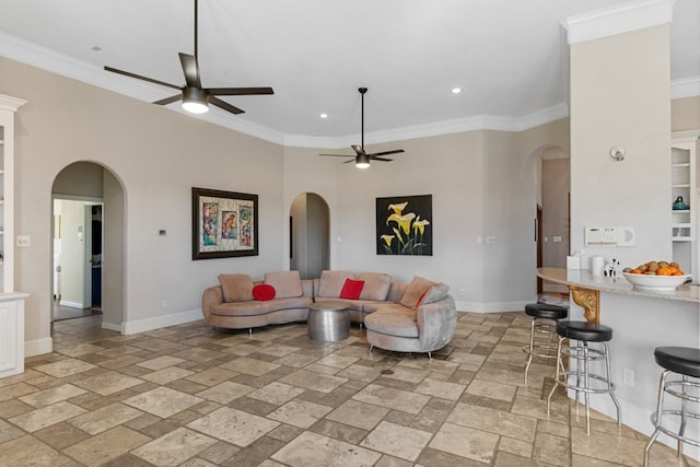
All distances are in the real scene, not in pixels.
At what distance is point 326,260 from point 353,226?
6.87ft

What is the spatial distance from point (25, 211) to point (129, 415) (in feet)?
9.66

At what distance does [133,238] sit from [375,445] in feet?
15.0

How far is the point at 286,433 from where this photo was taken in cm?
280

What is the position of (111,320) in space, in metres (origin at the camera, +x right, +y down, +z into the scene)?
(-3.64, 1.33, 5.82)

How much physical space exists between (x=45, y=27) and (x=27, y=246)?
2.43 metres

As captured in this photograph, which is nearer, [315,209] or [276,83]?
[276,83]

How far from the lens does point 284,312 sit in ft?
19.6

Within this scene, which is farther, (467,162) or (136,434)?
(467,162)

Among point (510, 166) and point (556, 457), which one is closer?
point (556, 457)

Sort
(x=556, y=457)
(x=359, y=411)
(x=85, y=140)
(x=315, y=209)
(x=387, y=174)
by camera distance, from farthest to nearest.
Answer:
(x=315, y=209) → (x=387, y=174) → (x=85, y=140) → (x=359, y=411) → (x=556, y=457)

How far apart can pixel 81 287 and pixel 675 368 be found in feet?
29.4

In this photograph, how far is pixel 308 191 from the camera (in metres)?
8.20

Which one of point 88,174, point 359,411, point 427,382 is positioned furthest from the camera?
point 88,174

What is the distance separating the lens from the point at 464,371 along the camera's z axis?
160 inches

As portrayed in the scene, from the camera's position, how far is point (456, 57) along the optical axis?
4660 millimetres

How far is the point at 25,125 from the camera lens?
441 cm

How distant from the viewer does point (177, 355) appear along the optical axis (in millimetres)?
4570

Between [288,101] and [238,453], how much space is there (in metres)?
5.05

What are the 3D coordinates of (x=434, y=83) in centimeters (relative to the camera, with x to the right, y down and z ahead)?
(121, -214, 545)

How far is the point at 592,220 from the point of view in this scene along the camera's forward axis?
11.7ft

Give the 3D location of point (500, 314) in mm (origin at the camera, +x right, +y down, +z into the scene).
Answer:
(2673, 1438, 6785)

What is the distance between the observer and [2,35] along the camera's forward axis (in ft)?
13.7
